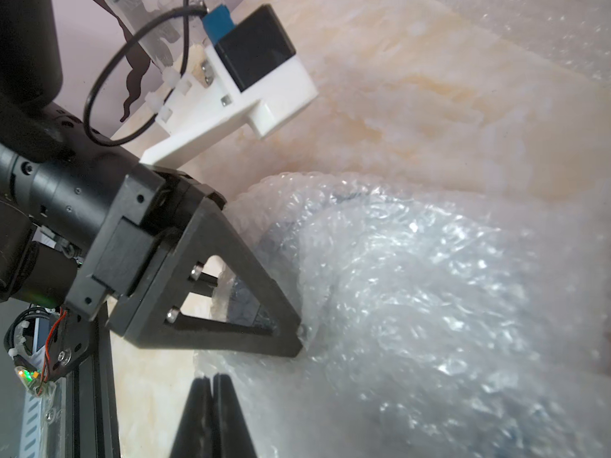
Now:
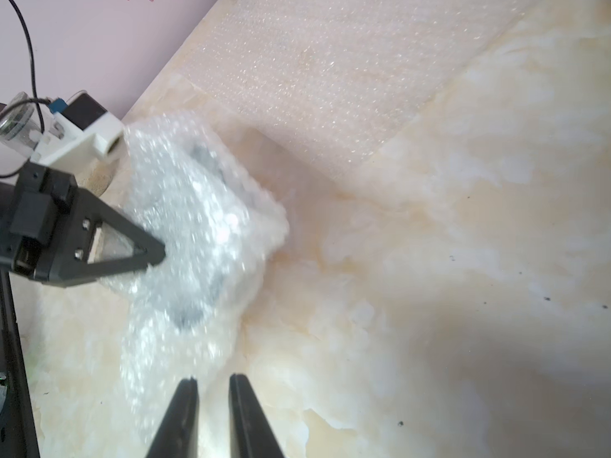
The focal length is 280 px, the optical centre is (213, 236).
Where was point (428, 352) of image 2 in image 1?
out of view
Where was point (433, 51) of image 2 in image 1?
out of view
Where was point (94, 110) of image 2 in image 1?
moved
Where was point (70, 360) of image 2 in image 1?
hidden
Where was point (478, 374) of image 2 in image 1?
out of view
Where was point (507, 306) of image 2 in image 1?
out of view
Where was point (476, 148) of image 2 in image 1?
out of view
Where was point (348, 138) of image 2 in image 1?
out of view
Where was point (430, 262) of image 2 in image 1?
out of view
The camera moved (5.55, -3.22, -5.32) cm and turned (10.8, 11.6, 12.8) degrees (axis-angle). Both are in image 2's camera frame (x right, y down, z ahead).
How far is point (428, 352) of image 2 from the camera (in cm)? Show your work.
Match in image 1: out of view, so can't triangulate
Depth ≈ 16.7 cm
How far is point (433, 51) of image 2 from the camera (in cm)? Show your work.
Match in image 1: out of view, so can't triangulate
Depth ≈ 26.0 cm
